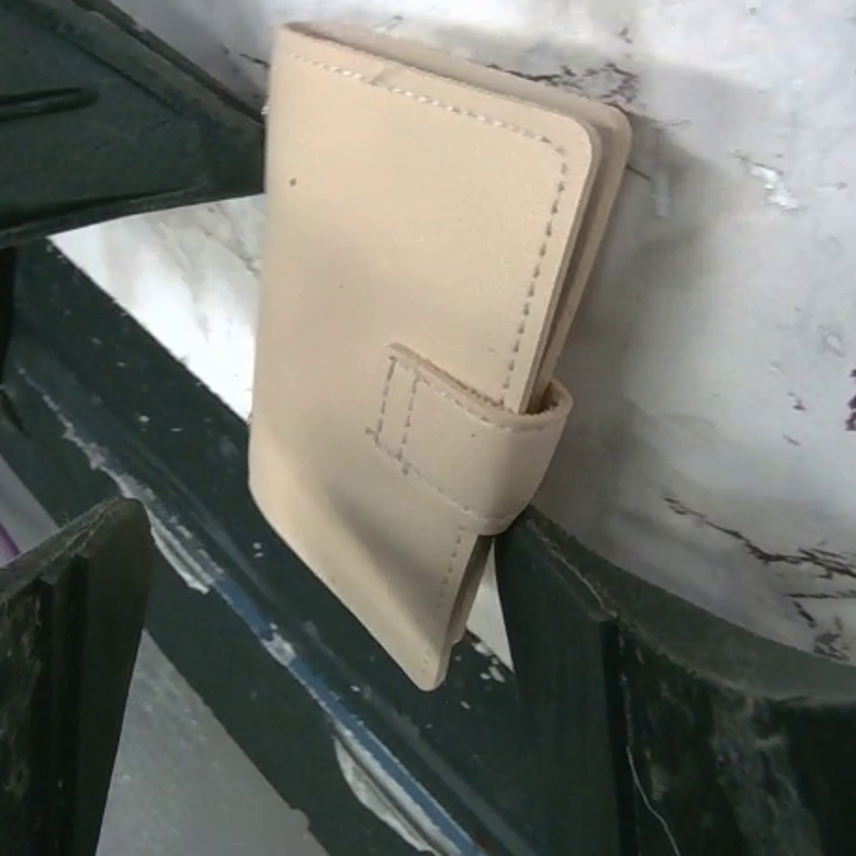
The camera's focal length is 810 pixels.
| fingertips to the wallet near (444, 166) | 6.6 centimeters |
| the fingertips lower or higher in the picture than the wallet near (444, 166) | lower |
